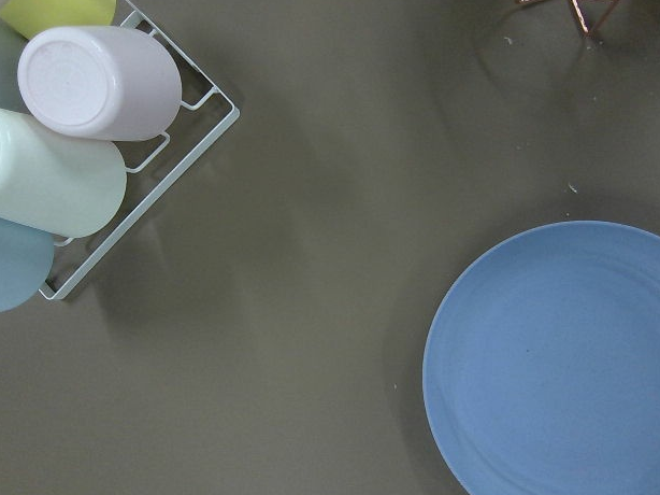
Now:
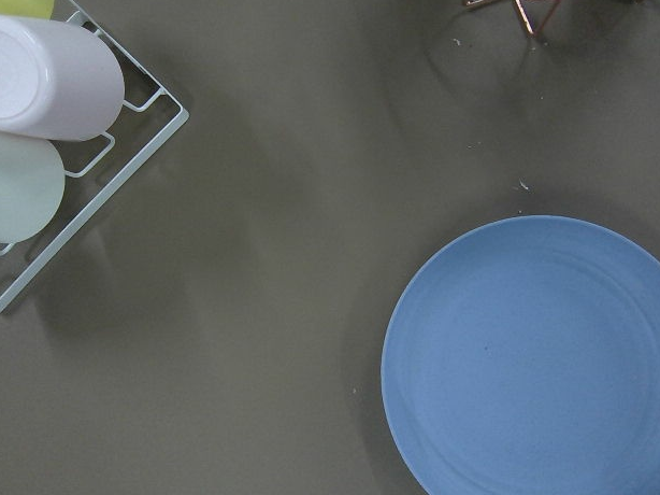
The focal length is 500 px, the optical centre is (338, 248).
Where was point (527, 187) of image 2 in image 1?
[575, 190]
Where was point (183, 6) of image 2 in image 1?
[236, 6]
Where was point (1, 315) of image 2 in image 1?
[64, 301]
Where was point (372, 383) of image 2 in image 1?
[413, 380]
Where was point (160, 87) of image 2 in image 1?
[213, 86]
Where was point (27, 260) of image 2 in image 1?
[88, 251]
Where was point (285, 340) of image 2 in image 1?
[329, 335]
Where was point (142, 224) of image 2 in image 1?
[194, 218]
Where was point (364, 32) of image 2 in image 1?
[414, 31]
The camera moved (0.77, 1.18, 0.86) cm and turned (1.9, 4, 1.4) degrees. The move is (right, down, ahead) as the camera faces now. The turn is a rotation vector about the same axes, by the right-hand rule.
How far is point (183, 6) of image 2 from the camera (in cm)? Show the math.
Same point in image 1: (236, 6)
Lens distortion: small
Corrected for the turn = (236, 6) rotated by (-1.9, -4, -1.4) degrees = (195, 25)
Disparity in y = 25 − 6 = 19 px
Pixels from centre = 25 − 248 = -223 px
Depth = (focal length × move down − pixels from centre × move ahead) / disparity = (500 × 1.18 − (-223) × 0.86) / 19 = (590 − (-191.78)) / 19 = 781.78 / 19 = 41.1 cm
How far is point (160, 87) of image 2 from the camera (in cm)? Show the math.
Same point in image 1: (213, 86)
Lens distortion: small
Corrected for the turn = (213, 86) rotated by (-1.9, -4, -1.4) degrees = (173, 105)
Disparity in y = 105 − 87 = 18 px
Pixels from centre = 105 − 248 = -143 px
Depth = (focal length × move down − pixels from centre × move ahead) / disparity = (500 × 1.18 − (-143) × 0.86) / 18 = (590 − (-122.98)) / 18 = 712.98 / 18 = 39.6 cm
